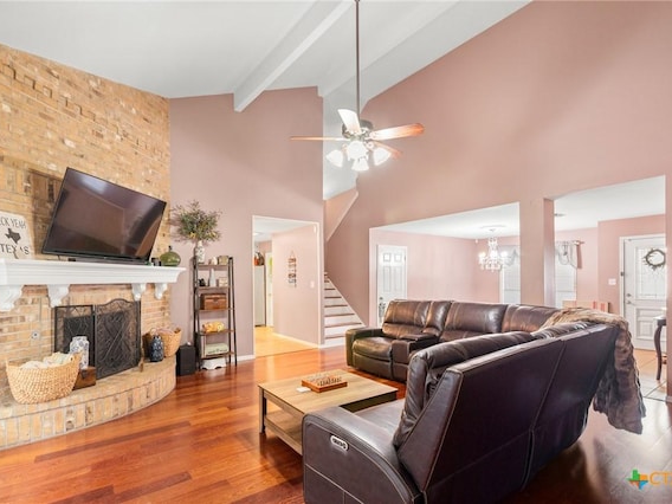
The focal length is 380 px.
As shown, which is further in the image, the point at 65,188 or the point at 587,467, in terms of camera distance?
the point at 65,188

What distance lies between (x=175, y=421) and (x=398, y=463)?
2472mm

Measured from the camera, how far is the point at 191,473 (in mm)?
2503

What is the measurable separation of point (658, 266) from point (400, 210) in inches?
170

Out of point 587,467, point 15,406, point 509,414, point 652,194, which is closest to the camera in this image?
point 509,414

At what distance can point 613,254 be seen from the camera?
21.5ft

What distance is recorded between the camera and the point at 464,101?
19.2ft

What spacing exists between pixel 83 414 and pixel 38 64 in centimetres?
312

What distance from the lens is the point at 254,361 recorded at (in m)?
5.66

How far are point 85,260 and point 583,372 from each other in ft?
14.1

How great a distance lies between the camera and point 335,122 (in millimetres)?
7779

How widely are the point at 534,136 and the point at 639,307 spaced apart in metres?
3.78

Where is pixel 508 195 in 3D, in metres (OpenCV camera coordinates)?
(2.41, -0.79, 5.23)

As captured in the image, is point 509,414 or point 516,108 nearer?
point 509,414

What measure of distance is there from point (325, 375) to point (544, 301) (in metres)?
3.27

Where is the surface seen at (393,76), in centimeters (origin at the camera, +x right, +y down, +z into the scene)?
(106, -324, 696)

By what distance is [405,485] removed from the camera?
5.02 ft

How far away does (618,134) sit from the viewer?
13.6ft

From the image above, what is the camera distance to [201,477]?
2.46 m

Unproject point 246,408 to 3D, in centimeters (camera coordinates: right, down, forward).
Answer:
(-85, 150, 367)

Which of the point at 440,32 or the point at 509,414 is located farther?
the point at 440,32

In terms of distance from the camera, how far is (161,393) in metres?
3.97

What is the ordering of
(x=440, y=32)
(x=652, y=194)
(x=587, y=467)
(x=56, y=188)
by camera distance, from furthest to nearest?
(x=440, y=32)
(x=652, y=194)
(x=56, y=188)
(x=587, y=467)
